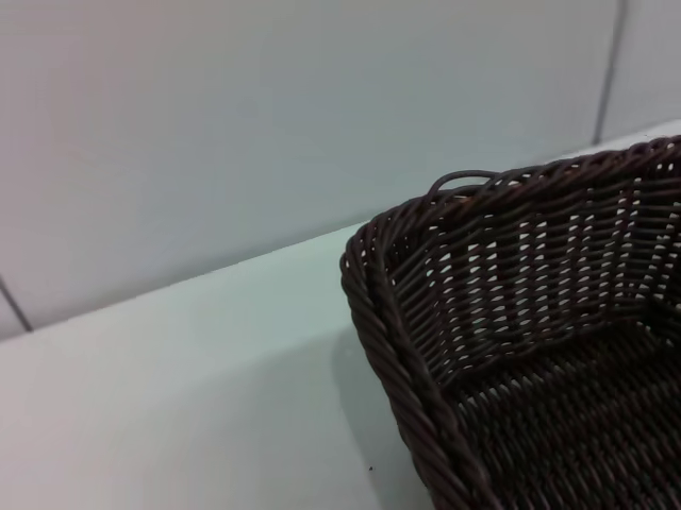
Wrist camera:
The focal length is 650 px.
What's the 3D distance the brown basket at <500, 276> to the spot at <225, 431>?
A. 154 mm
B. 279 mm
A.
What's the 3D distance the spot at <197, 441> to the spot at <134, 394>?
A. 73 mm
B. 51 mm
B.
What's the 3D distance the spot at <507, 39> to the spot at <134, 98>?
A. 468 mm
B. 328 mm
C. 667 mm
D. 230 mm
D.
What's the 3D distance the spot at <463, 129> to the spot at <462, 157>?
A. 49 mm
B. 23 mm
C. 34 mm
B.
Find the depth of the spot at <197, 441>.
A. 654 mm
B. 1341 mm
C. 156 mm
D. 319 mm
D.
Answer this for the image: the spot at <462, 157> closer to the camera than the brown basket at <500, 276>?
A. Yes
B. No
B.
